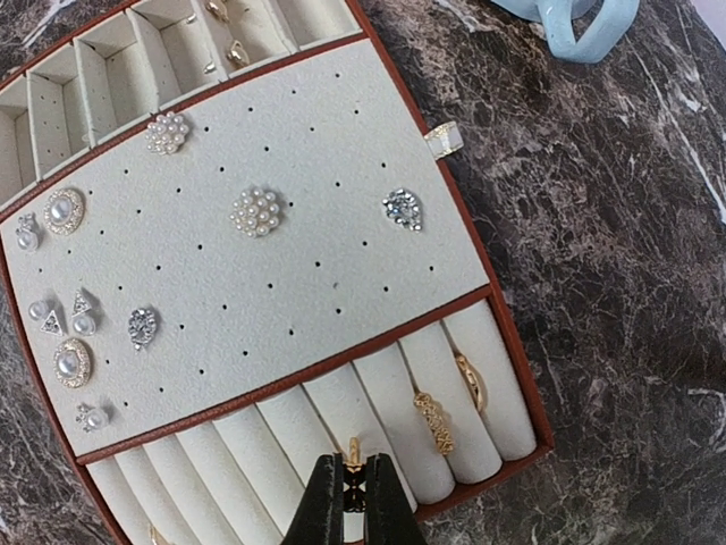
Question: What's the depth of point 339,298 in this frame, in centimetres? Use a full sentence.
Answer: The depth of point 339,298 is 10.7 centimetres.

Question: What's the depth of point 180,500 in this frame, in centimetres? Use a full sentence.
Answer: The depth of point 180,500 is 10.2 centimetres.

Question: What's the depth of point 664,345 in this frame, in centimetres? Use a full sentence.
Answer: The depth of point 664,345 is 14.1 centimetres.

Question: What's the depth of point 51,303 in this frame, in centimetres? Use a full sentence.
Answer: The depth of point 51,303 is 10.1 centimetres.

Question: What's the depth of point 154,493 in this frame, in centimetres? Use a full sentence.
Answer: The depth of point 154,493 is 10.1 centimetres.

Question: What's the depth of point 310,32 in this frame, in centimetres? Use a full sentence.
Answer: The depth of point 310,32 is 11.9 centimetres.

